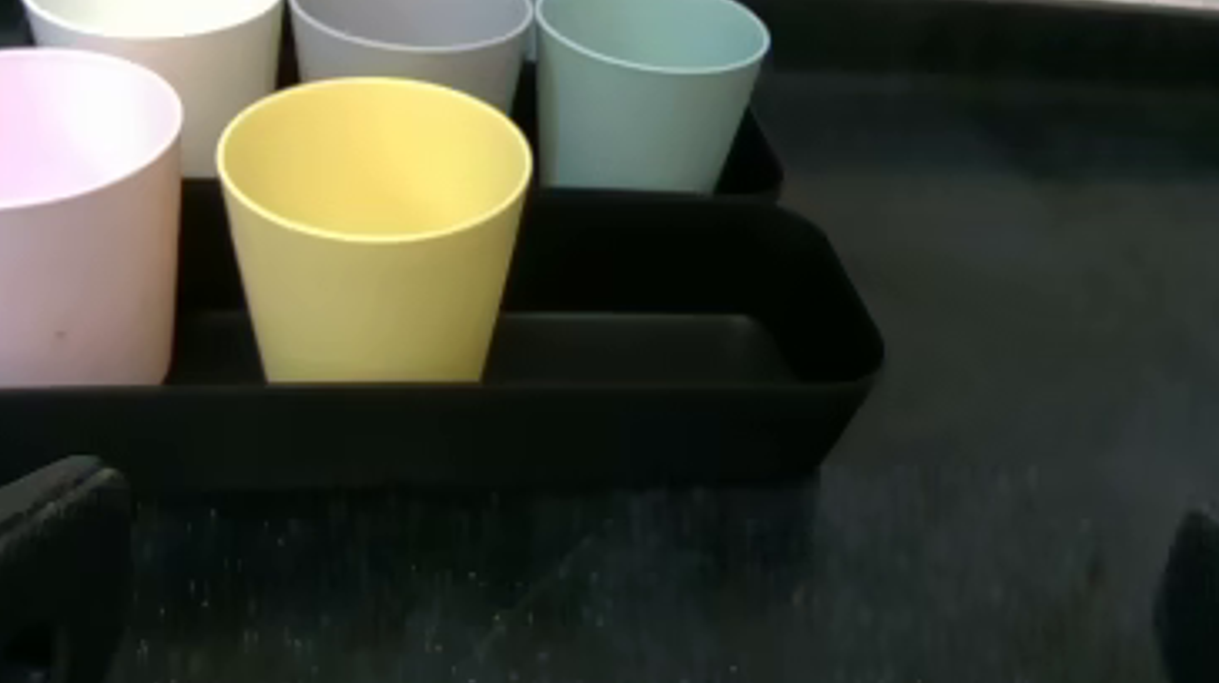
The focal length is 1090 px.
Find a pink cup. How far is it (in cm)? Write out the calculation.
Position in the image: (5, 148)
Edge pixels: (3, 51), (3, 383)
Apparent span = 383 - 51 = 332 px
Real span: about 8.2 cm
Depth = focal length * real span / apparent span = 1090 * 8.2 / 332 = 26.9 cm
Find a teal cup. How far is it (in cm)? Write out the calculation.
Position in the image: (631, 71)
Edge pixels: (537, 77), (751, 87)
Apparent span = sqrt((751 - 537)^2 + (87 - 77)^2) = 214 px
Real span: about 6.7 cm
Depth = focal length * real span / apparent span = 1090 * 6.7 / 214 = 34.1 cm
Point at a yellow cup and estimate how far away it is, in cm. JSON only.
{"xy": [370, 162], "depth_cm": 29.8}
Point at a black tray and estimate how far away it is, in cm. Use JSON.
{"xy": [698, 272], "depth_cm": 35.3}
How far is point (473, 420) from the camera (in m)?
0.270
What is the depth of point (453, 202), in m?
0.298
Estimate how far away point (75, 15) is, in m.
0.338
